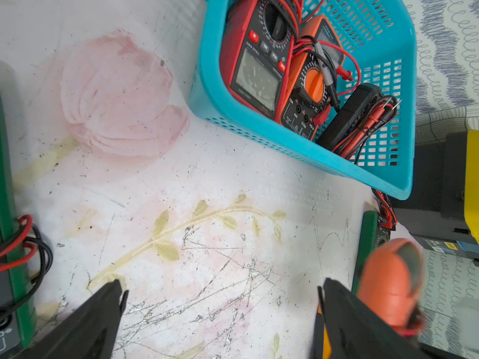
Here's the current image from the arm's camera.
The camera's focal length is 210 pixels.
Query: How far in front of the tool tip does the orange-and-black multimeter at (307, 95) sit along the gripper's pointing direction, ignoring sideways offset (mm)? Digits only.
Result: 213
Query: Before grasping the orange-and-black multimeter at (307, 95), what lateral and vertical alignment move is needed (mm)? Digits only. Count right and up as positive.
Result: [105, 51]
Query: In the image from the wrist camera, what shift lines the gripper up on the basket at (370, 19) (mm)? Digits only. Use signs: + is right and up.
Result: [224, 139]
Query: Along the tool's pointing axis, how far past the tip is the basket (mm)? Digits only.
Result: 322
